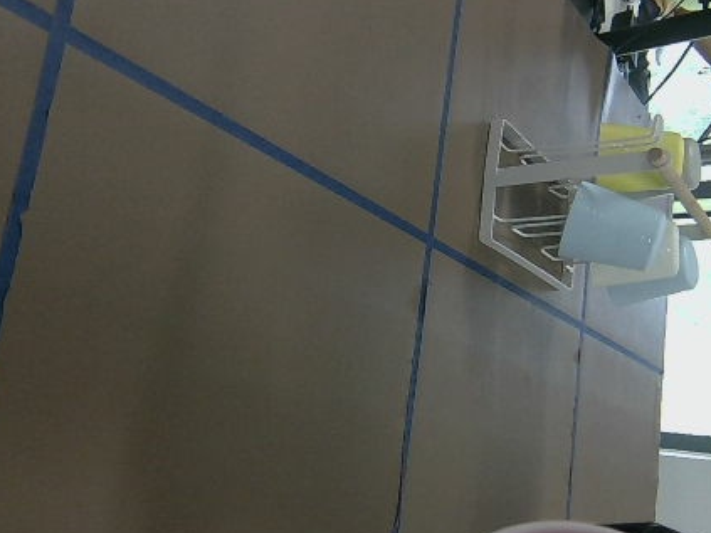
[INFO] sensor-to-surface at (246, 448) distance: 51.5 centimeters
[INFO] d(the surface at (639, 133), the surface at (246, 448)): 54.9 centimeters
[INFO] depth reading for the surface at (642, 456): 124.6 centimeters
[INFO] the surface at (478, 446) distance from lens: 78.6 centimeters
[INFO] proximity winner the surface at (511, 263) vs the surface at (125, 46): the surface at (125, 46)
